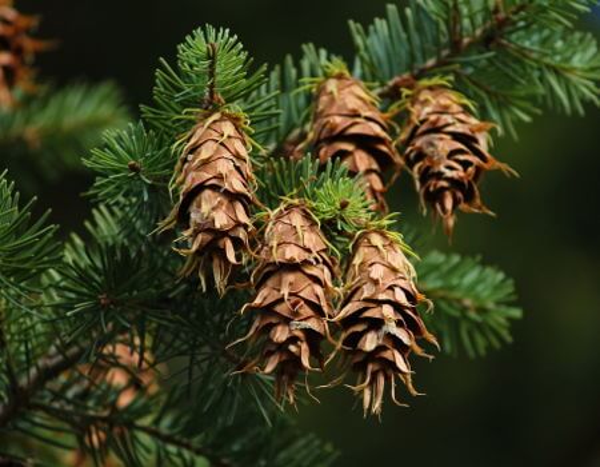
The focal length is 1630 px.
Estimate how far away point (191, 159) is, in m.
0.623
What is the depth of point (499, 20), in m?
0.736
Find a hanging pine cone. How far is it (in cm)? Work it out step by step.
Location: (291, 298)
Endpoints: (283, 396), (298, 204)
Apparent size = sqrt((298 - 283)^2 + (396 - 204)^2) = 193 px
Real size ≈ 7.2 cm
Depth = focal length * real size / apparent size = 1630 * 7.2 / 193 = 60.8 cm
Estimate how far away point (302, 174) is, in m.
0.649
